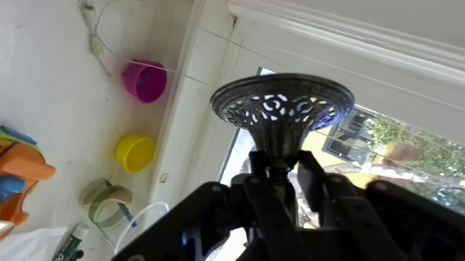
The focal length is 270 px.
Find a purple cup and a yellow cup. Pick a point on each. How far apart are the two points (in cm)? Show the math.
Purple cup: at (145, 81), depth ≈ 39.1 cm
Yellow cup: at (135, 153), depth ≈ 42.5 cm
Offset across the image ≈ 11.3 cm
Depth offset = 42.5 - 39.1 = 3.4 cm
Distance = sqrt(offset across the image^2 + depth offset^2) = sqrt(11.3^2 + 3.4^2) = 11.8 cm
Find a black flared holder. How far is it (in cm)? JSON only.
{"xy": [285, 105], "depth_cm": 14.9}
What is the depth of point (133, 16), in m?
0.350
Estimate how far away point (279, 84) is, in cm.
14.2
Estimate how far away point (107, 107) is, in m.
0.376
